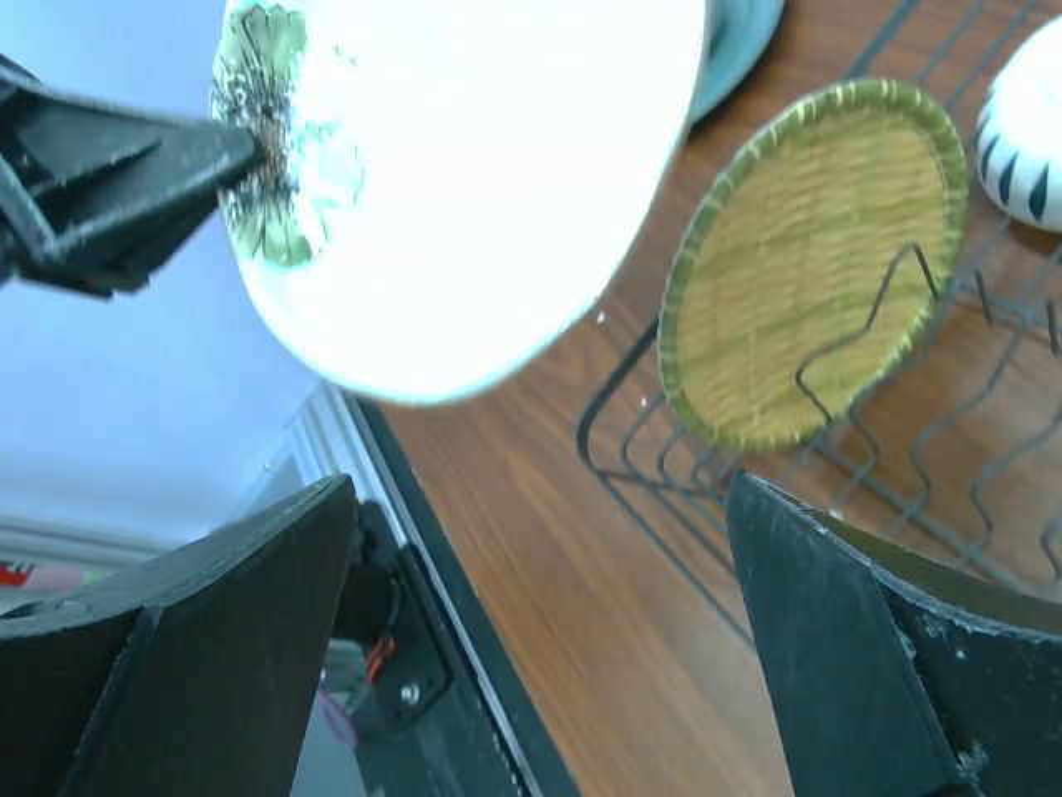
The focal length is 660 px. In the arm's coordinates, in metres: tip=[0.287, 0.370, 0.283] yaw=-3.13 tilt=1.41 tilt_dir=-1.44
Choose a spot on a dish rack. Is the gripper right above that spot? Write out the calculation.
Dish rack: pixel (941, 460)
Where the gripper would land: (856, 635)
Gap right in the image ≈ 0.060 m
Gap up in the image ≈ 0.079 m
Image right, in the arm's axes = (cos(yaw), sin(yaw)) = (cos(-3.13), sin(-3.13)) = (-1.000, -0.012)
Image up, in the arm's axes = (-sin(yaw), cos(yaw)) = (0.012, -1.000)
Move = gap right · image right + gap up · image up = 0.060 · (-1.000, -0.012) + 0.079 · (0.012, -1.000) = (-0.059, -0.080) m
New position = tip + move = (0.287, 0.370) + (-0.059, -0.080) = (0.228, 0.290) m
Length of the move = √((-0.059)² + (-0.080)²) = 0.099 m
Lined up (within 0.02 m)? 0.099 ≥ 0.02, so no
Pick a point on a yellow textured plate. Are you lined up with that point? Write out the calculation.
Yellow textured plate: pixel (853, 175)
Where the gripper would land: (856, 635)
Gap right in the image ≈ 0.070 m
Gap up in the image ≈ 0.172 m
Image right, in the arm's axes = (cos(yaw), sin(yaw)) = (cos(-3.13), sin(-3.13)) = (-1.000, -0.012)
Image up, in the arm's axes = (-sin(yaw), cos(yaw)) = (0.012, -1.000)
Move = gap right · image right + gap up · image up = 0.070 · (-1.000, -0.012) + 0.172 · (0.012, -1.000) = (-0.068, -0.173) m
New position = tip + move = (0.287, 0.370) + (-0.068, -0.173) = (0.219, 0.197) m
Length of the move = √((-0.068)² + (-0.173)²) = 0.186 m
Lined up (within 0.02 m)? 0.186 ≥ 0.02, so no
